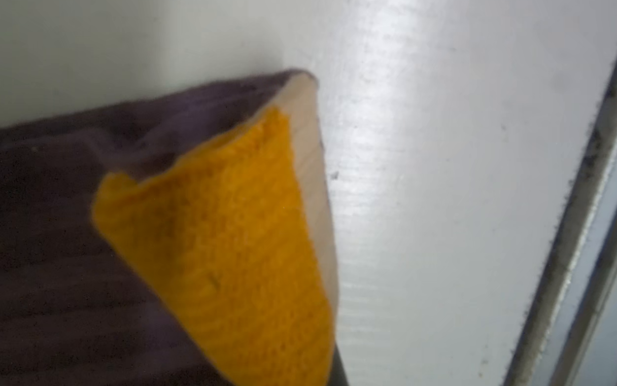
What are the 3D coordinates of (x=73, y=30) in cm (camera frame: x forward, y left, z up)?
(7.1, 5.5, 3.5)

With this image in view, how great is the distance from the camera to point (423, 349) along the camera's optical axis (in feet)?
0.396

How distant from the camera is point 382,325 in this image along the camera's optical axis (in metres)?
0.114

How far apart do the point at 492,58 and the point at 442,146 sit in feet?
0.084

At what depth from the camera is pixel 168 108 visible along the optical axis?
77 millimetres

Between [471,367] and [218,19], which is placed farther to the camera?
[471,367]

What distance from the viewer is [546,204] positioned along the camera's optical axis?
0.357 ft

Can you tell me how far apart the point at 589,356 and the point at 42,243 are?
0.180 metres

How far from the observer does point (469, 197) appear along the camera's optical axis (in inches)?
4.06

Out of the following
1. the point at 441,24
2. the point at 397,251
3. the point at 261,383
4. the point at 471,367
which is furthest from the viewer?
the point at 471,367

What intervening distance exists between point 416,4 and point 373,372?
0.358 ft

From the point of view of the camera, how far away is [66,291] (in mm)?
83

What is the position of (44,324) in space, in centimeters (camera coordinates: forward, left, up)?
(8.4, 6.7, -3.1)

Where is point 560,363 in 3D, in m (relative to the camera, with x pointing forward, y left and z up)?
(0.131, -0.092, -0.057)

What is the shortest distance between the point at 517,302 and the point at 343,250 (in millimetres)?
66

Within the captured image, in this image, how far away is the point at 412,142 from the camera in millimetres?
94

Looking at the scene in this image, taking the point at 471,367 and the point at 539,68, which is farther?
the point at 471,367

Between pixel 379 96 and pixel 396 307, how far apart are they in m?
0.064

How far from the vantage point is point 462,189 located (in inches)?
4.01

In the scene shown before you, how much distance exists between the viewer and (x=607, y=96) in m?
0.100

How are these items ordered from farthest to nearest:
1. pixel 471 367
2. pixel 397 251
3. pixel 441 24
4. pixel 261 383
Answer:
pixel 471 367
pixel 397 251
pixel 441 24
pixel 261 383

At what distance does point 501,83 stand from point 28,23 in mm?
120

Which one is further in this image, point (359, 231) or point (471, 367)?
point (471, 367)
